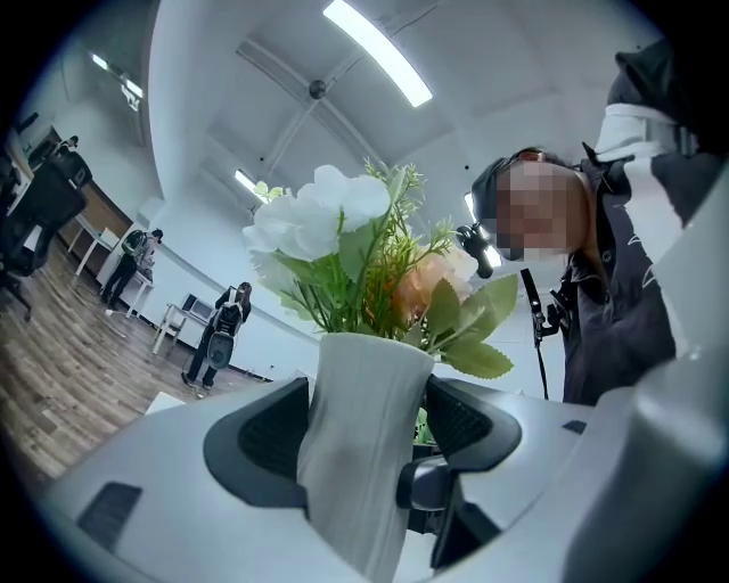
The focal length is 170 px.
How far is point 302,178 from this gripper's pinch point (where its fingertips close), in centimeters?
345.6

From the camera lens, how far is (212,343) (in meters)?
1.730

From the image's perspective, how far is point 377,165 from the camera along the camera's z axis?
2134 millimetres

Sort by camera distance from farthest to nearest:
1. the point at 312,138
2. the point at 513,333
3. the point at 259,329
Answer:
1. the point at 259,329
2. the point at 513,333
3. the point at 312,138

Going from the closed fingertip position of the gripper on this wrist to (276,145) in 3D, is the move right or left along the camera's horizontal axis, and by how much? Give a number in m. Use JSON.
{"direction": "left", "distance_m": 1.480}

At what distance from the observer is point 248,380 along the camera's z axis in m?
2.936

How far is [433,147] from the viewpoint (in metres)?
1.778

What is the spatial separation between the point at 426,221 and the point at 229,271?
4049 millimetres

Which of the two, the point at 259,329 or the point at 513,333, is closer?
the point at 513,333

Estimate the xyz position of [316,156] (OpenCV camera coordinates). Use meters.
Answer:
(-0.796, -2.126, 2.241)

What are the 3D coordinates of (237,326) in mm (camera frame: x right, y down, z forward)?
(-1782, 486, 2022)

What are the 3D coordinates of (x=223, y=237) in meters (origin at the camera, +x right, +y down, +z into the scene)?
(-3.090, -1.166, 3.000)

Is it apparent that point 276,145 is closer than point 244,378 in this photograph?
Yes

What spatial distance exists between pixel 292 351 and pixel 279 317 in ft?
3.065

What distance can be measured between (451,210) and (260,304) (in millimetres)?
4182

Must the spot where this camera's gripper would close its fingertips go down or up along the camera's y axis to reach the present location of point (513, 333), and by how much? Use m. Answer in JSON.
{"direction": "down", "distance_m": 0.689}

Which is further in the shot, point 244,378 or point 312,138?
point 244,378

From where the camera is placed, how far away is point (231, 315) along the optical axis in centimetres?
192.8

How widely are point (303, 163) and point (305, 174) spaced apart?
8.23 inches

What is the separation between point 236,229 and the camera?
3.188 metres

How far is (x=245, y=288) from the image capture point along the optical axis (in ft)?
7.203

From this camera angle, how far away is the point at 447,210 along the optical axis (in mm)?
2453

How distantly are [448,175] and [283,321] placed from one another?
428.5cm

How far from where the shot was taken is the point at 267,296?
3.575 meters

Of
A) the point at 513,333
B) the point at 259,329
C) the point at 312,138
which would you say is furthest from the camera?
the point at 259,329

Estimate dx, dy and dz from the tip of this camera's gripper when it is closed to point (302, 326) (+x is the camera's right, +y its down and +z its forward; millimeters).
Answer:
(-1598, 819, 3949)

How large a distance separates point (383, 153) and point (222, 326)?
3236 mm
